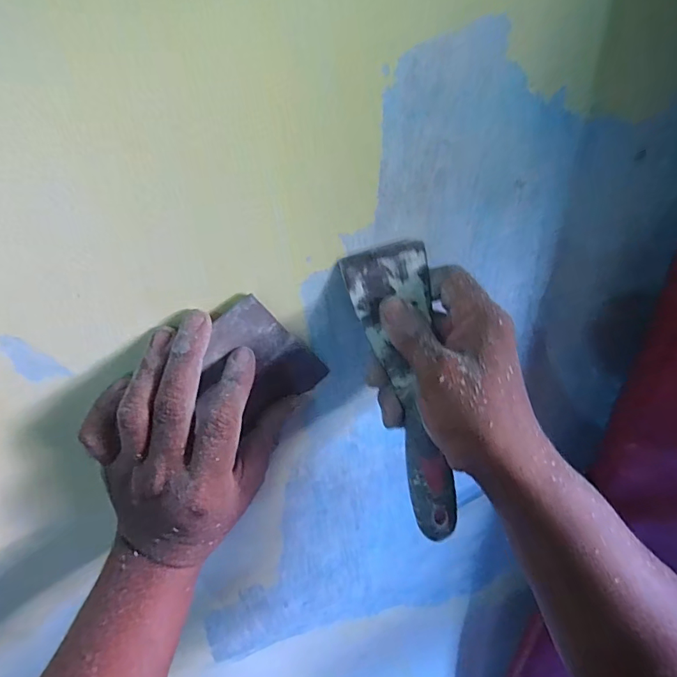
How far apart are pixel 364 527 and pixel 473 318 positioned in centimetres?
31.4

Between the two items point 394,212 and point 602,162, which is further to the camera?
point 602,162

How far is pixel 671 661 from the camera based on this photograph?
10.33 inches

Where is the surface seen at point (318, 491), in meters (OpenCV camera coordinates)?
(-0.019, 0.146, 0.433)

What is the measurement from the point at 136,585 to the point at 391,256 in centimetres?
27.6

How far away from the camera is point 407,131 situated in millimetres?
275

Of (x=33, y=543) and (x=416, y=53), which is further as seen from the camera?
(x=33, y=543)

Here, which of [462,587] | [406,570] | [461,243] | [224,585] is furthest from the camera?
[462,587]

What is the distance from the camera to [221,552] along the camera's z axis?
412 mm

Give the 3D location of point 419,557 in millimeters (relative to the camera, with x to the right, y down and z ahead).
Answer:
(105, 285, 591)

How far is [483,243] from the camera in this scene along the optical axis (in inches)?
13.47

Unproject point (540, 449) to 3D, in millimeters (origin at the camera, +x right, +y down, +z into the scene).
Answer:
(117, 65, 262)

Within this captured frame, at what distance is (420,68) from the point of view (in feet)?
0.848

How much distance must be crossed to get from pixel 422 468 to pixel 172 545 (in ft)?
0.579

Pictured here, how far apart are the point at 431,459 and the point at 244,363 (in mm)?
141

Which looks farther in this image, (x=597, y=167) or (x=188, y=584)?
(x=597, y=167)

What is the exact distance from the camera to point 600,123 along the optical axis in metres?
0.326

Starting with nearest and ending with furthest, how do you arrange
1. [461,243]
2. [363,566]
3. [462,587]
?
[461,243] → [363,566] → [462,587]

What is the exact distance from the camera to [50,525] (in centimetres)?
34.9

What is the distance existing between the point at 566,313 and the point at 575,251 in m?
0.062

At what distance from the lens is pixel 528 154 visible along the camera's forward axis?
31.7cm

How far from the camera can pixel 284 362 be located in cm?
32.7

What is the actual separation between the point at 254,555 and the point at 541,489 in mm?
297
